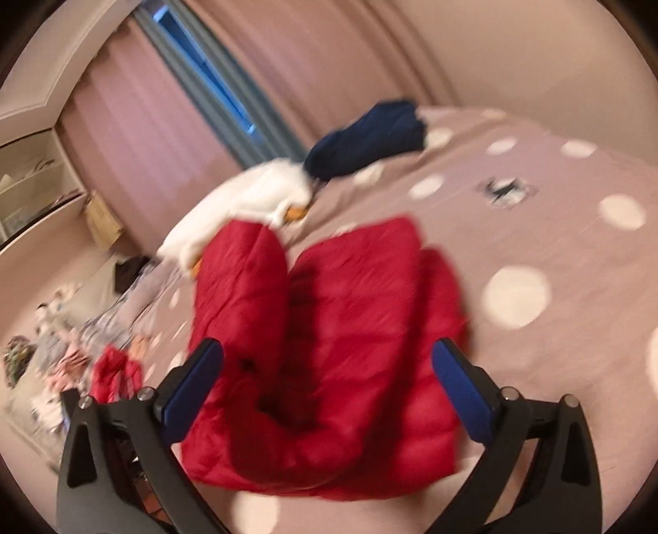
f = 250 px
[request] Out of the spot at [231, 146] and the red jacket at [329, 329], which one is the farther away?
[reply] the spot at [231, 146]
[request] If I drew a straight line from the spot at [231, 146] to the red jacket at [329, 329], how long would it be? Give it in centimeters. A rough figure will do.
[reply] 135cm
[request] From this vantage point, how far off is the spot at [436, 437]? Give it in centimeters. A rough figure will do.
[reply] 12cm
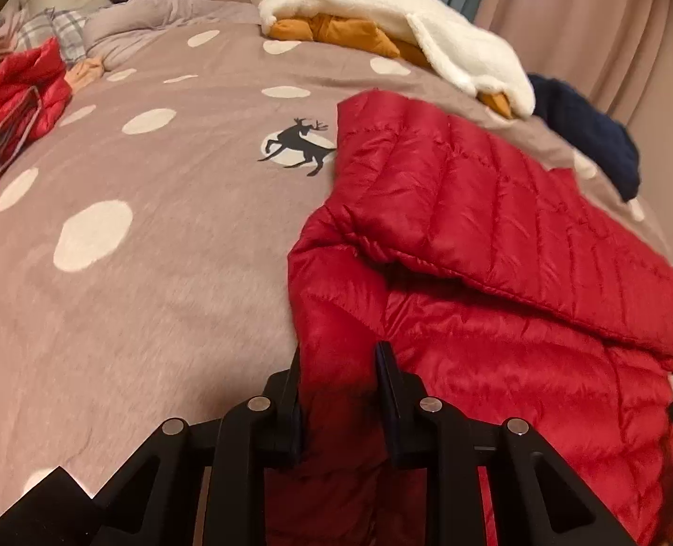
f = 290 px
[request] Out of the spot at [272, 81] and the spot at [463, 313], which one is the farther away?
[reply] the spot at [272, 81]
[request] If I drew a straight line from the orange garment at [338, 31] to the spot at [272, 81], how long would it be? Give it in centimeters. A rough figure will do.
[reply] 17cm
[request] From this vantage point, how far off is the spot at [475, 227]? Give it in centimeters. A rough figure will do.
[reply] 13cm
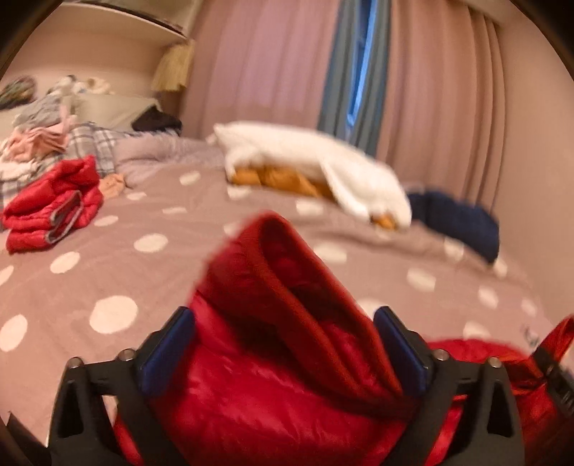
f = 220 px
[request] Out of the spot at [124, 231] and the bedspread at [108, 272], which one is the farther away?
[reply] the spot at [124, 231]
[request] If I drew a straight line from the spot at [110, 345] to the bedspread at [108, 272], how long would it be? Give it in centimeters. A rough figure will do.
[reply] 14cm
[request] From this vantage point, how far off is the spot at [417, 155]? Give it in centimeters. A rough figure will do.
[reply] 103cm
